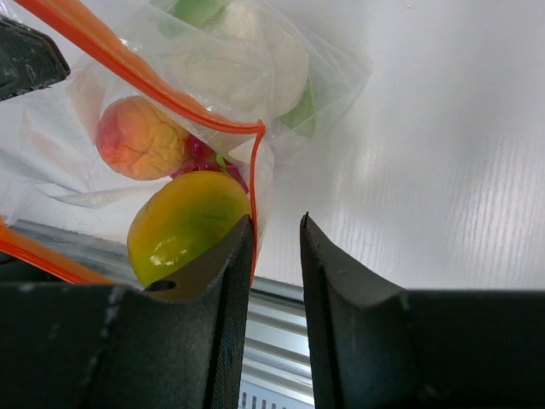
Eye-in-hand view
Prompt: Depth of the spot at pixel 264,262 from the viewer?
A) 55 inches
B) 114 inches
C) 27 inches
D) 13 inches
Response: D

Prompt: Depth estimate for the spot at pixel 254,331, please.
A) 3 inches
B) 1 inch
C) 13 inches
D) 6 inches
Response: C

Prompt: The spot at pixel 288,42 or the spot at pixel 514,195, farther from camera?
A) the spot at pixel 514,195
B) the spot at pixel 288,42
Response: B

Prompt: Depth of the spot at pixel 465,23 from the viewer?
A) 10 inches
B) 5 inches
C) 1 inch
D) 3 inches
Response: A

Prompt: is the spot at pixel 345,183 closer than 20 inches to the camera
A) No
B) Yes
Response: B

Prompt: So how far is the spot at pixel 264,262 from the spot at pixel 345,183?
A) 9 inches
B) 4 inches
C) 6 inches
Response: B

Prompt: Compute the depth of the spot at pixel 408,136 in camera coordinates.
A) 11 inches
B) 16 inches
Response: A

